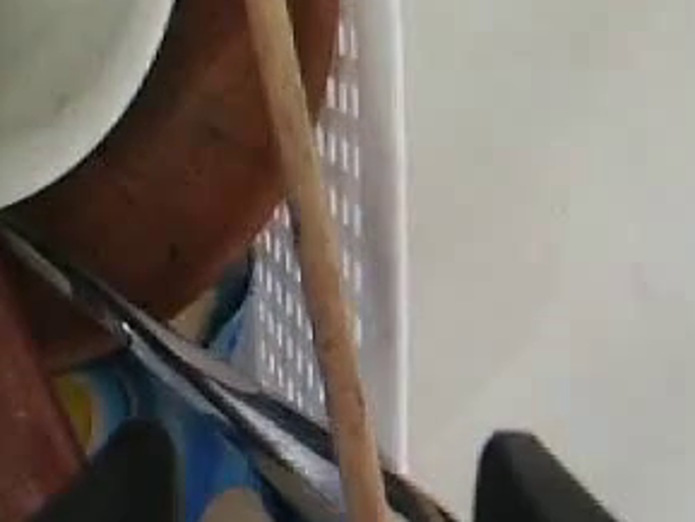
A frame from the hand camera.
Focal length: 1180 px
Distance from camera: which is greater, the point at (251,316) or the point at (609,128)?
The point at (609,128).

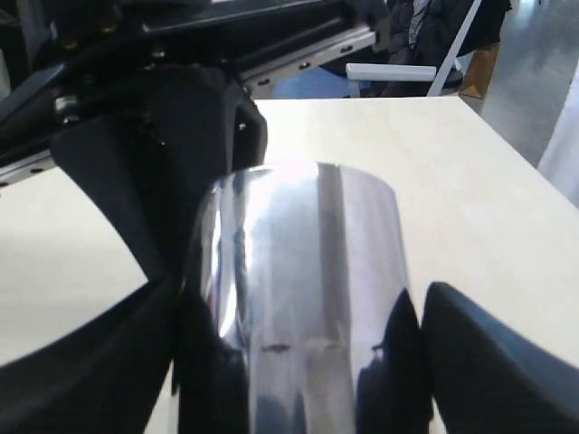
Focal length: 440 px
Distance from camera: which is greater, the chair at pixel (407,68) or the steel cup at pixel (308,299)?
The chair.

